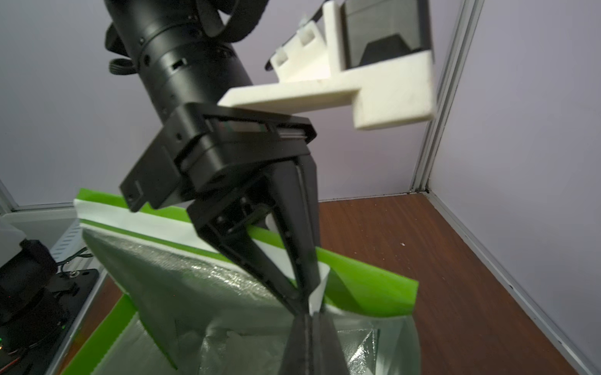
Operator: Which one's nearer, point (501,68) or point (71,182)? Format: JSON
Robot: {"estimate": "point (501,68)"}
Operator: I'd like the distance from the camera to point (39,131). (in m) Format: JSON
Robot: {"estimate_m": 0.531}
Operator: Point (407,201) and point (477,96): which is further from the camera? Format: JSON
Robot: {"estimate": "point (407,201)"}
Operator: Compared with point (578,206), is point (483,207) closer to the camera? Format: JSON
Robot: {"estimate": false}
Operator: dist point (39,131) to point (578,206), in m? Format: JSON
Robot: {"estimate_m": 0.972}
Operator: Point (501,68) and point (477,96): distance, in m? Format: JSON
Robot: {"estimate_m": 0.066}
